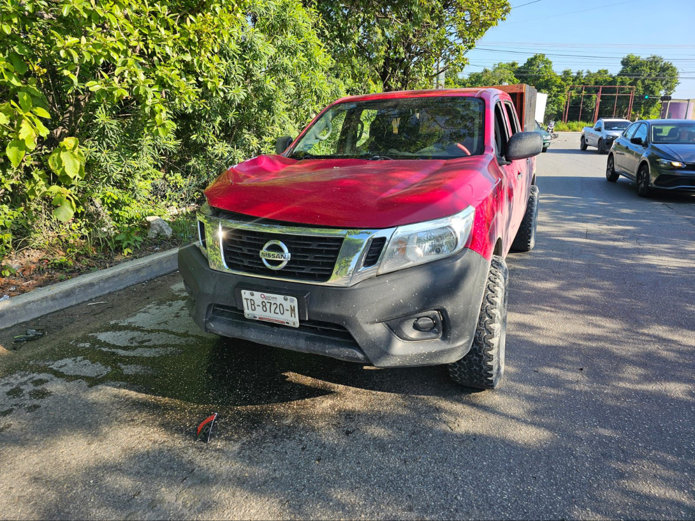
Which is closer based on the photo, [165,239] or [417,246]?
[417,246]

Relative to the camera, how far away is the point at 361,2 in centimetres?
1034

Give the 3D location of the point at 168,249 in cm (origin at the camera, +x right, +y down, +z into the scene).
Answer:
(-204, -12, 525)

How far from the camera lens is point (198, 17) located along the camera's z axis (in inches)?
176

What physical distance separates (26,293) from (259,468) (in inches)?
119

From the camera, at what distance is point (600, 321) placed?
368cm

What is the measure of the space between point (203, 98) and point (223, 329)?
419 cm

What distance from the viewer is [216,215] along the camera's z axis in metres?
2.68

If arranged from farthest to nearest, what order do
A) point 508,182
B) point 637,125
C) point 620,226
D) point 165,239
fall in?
point 637,125 → point 620,226 → point 165,239 → point 508,182

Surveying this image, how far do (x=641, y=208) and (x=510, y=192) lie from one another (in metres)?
6.16

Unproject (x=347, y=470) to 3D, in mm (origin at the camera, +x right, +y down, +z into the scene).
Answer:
(1, 968, 2127)

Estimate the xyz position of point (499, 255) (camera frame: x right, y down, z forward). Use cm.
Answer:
(98, -3, 297)

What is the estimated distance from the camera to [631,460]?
2.15 meters

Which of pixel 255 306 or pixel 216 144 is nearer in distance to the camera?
pixel 255 306

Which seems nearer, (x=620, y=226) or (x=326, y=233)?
(x=326, y=233)

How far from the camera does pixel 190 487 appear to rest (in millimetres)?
2029

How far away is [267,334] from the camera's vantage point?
2.42 m

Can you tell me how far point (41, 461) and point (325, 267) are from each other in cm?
164

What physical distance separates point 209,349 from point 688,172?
28.9ft

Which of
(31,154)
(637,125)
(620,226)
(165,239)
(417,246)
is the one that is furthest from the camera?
(637,125)

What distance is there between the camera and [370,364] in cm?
228

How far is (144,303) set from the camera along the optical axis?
4129 millimetres

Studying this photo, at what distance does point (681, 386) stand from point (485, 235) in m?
1.58
